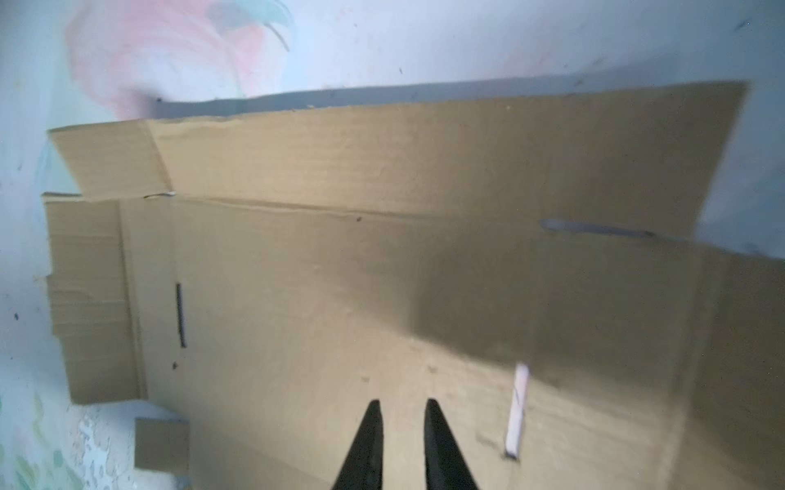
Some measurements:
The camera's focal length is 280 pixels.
- Please say distance from gripper finger tip until the pale slit seen at (x=518, y=407). A rough figure will do. Answer in a sentence.
- Distance from the claw tips to the pale slit seen at (x=518, y=407) is estimated at 5 cm.
